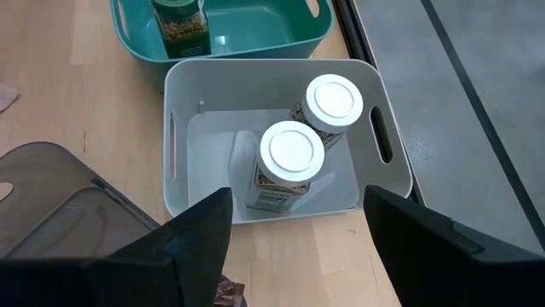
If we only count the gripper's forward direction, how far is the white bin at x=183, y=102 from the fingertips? 16.6 cm forward.
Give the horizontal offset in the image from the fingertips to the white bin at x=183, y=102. Looks like 9.5 cm to the left.
